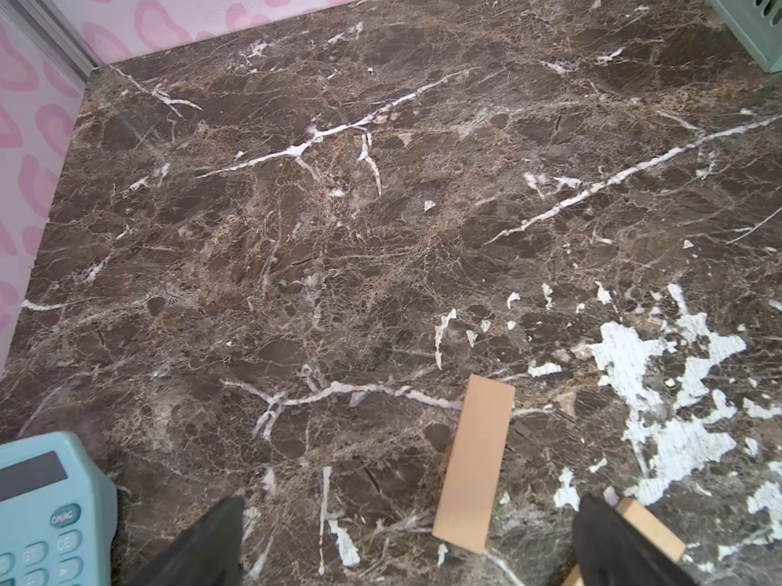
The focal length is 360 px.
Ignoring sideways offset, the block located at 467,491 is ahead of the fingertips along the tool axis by 74 mm.
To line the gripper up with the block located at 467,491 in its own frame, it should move 33 mm right and 85 mm down.
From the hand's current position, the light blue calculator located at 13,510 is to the left.
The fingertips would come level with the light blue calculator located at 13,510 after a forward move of 78 mm.
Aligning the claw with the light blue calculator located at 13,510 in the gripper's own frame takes 237 mm left and 106 mm down.
